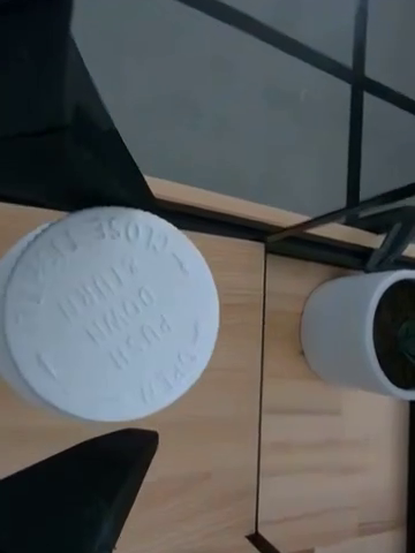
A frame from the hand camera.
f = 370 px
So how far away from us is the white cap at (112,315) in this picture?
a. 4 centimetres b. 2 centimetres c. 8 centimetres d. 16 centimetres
c.
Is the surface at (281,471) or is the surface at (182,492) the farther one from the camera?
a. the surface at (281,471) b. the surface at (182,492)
a.
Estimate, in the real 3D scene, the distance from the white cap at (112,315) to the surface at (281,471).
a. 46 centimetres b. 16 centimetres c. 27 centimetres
c.
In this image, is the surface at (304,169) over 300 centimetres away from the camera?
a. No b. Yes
a.
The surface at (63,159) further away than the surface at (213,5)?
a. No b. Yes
a.
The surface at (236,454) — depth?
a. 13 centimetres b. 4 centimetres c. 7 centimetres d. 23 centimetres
d.
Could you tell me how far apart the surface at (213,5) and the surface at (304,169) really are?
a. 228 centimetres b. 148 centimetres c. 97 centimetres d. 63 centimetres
d.
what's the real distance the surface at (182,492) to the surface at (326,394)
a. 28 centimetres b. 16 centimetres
b.
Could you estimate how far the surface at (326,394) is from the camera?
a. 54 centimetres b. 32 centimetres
b.
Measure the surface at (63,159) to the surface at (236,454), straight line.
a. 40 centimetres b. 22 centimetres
b.
